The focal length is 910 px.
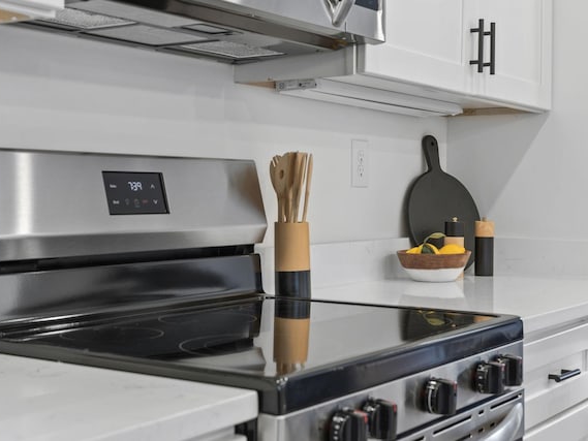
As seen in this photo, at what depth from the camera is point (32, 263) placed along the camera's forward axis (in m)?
1.45

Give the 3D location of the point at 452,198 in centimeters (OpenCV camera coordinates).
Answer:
(47, -7, 274)

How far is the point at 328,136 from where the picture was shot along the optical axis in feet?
7.64

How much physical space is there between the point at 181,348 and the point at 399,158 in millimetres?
1515

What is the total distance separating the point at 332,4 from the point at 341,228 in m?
0.82

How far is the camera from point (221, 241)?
70.4 inches

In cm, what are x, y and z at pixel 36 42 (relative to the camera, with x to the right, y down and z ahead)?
(-44, -31, 158)

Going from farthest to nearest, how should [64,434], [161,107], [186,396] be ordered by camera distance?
[161,107] > [186,396] > [64,434]

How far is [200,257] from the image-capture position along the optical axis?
5.84 ft

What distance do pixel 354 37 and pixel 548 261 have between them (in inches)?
47.0

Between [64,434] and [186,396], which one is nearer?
[64,434]

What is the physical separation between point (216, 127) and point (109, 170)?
0.43 metres

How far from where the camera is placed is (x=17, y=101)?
5.09 ft

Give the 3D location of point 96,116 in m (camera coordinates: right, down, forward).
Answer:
(-0.37, -0.19, 1.70)

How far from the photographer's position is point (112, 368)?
1133 mm

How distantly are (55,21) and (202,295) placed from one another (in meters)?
0.57

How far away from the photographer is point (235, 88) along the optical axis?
2.03 m

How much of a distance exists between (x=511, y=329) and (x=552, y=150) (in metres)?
1.22

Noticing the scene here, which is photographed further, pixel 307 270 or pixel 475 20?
pixel 475 20

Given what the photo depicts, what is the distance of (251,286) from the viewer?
1.87 m

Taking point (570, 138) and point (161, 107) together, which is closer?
point (161, 107)

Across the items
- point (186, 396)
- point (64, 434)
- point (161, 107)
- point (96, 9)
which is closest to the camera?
point (64, 434)

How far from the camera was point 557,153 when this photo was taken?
267 cm
